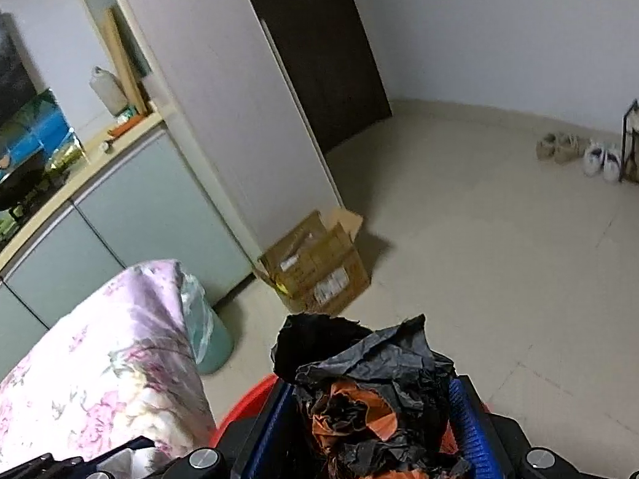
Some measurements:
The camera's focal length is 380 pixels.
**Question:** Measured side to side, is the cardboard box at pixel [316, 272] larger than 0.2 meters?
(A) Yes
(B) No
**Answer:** (A) Yes

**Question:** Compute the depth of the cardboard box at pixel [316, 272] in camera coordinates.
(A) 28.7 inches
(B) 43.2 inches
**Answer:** (B) 43.2 inches

